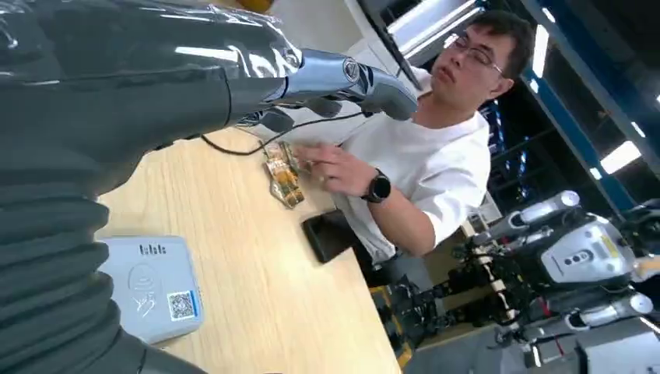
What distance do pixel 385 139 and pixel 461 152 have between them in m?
0.168

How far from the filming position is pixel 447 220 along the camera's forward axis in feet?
2.219

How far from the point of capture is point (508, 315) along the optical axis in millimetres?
1898

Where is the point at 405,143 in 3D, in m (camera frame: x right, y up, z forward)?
(0.157, 0.102, 0.752)

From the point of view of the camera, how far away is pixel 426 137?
28.93 inches

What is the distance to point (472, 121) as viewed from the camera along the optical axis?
2.421 feet

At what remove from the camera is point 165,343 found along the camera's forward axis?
0.912 ft

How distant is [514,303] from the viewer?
188.4 cm

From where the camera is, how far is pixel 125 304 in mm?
241

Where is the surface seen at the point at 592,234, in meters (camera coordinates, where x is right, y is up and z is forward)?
(1.285, -0.226, 1.647)

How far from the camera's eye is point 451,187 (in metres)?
0.701

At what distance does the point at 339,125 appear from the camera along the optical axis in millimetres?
648

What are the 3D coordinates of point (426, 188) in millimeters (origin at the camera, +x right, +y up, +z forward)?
(195, 2, 712)
